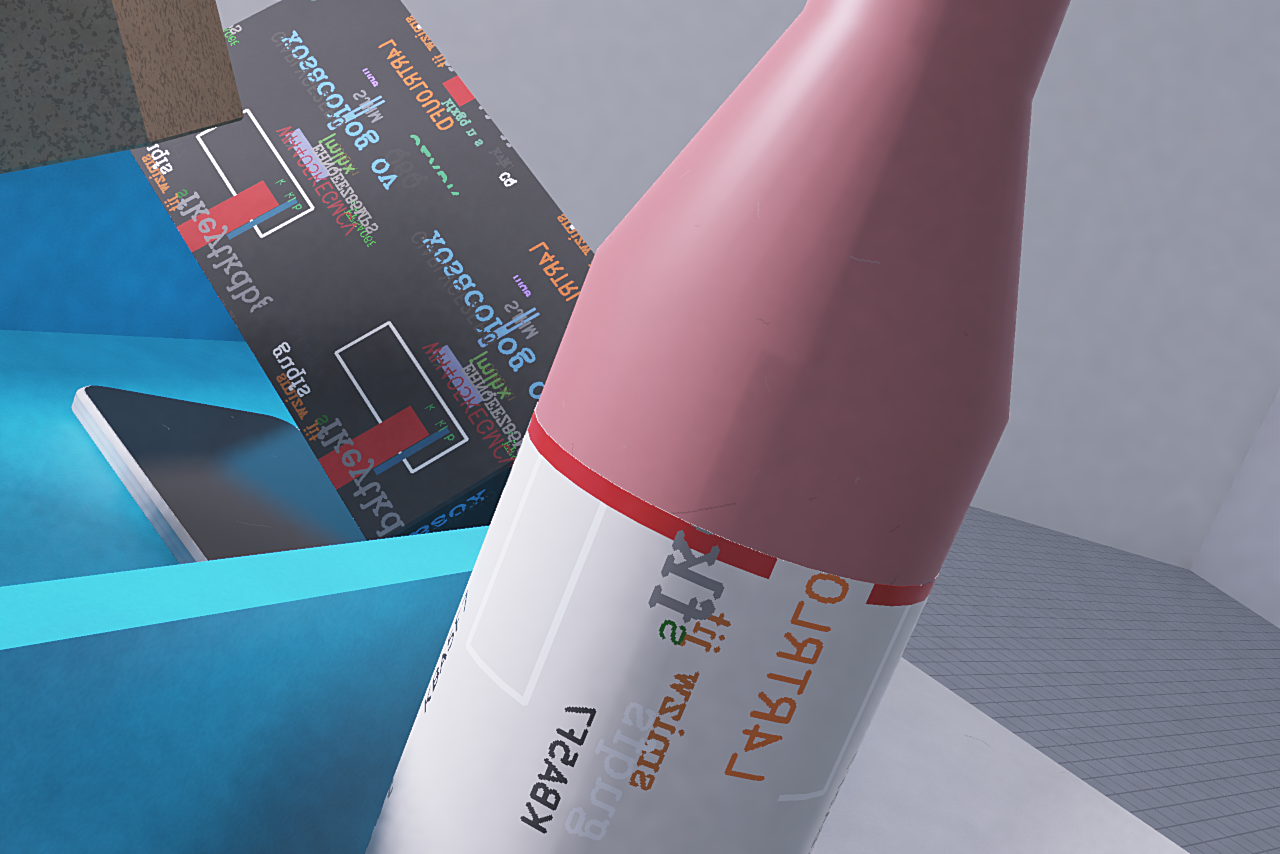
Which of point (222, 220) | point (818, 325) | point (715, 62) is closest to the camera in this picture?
point (818, 325)

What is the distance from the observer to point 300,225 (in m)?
0.420

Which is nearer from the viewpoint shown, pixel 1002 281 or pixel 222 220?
pixel 1002 281

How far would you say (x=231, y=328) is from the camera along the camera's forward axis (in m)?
0.612

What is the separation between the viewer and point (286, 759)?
0.776ft

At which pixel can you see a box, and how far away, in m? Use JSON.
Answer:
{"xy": [378, 257], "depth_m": 0.414}

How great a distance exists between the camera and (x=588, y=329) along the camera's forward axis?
19.6cm

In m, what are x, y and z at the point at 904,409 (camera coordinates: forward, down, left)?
(0.182, -0.002, -0.031)

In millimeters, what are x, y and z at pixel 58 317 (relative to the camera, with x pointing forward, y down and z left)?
(537, -39, 205)

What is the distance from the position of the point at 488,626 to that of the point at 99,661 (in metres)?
0.049

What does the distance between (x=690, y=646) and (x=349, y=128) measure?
0.938 ft

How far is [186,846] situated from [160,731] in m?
0.027

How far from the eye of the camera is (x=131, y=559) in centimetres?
38.7

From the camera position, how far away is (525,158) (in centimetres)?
367.2

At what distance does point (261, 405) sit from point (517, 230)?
0.176 meters

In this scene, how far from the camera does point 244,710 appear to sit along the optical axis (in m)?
0.222

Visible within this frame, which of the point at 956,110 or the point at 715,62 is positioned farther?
the point at 715,62

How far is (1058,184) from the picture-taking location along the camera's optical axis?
4201mm
